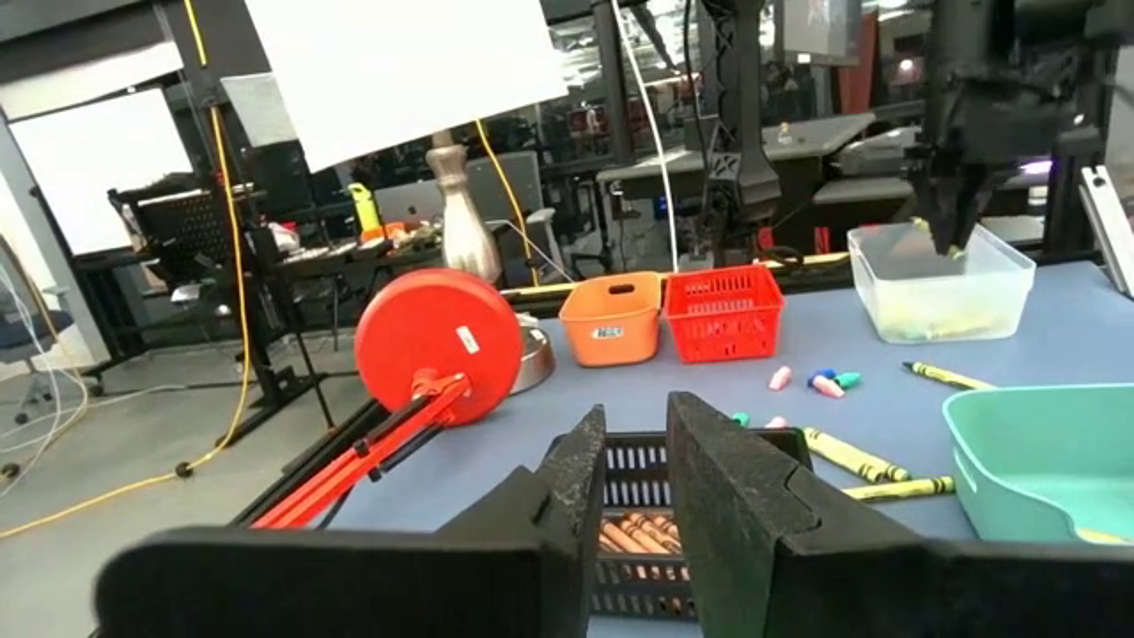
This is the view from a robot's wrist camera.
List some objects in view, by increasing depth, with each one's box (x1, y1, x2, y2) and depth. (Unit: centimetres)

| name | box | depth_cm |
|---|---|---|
| black plastic basket | [592, 429, 812, 620] | 28.1 |
| teal plastic bin | [944, 385, 1134, 542] | 32.3 |
| yellow crayon | [843, 477, 955, 502] | 34.0 |
| yellow crayon | [803, 427, 911, 482] | 36.5 |
| yellow crayon | [902, 362, 994, 390] | 47.0 |
| red round disc | [354, 268, 523, 424] | 49.4 |
| clear plastic container | [849, 223, 1035, 344] | 51.0 |
| orange plastic bin | [560, 273, 661, 367] | 58.0 |

